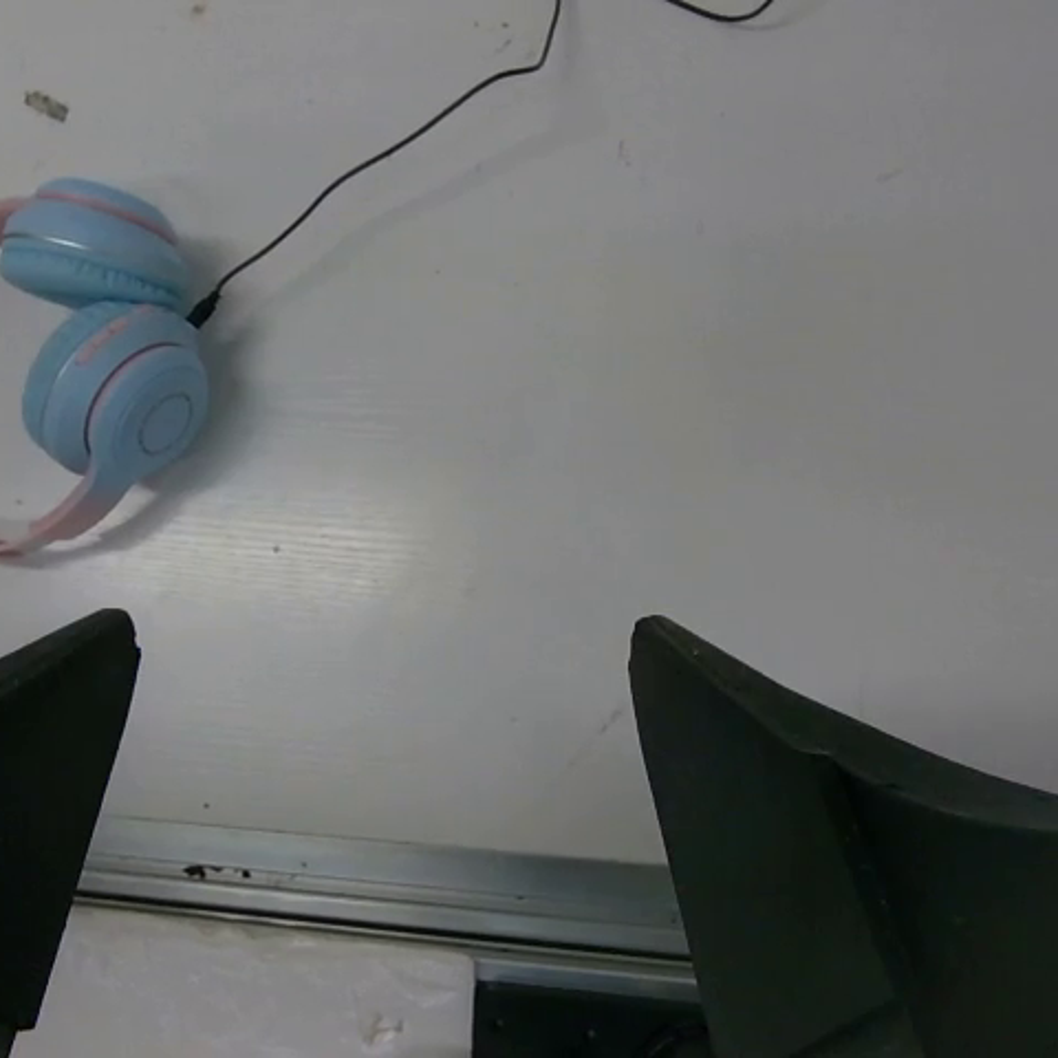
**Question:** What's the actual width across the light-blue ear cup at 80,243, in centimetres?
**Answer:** My estimate is 5.4 centimetres.

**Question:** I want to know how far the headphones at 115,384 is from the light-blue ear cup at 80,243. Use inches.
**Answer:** Best guess: 2.7 inches.

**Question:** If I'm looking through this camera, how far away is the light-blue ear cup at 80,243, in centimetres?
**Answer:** Maybe 38.5 centimetres.

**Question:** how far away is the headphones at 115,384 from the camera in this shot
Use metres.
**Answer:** Around 0.377 metres.

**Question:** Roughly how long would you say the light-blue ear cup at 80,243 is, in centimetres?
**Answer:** Probably 7.7 centimetres.

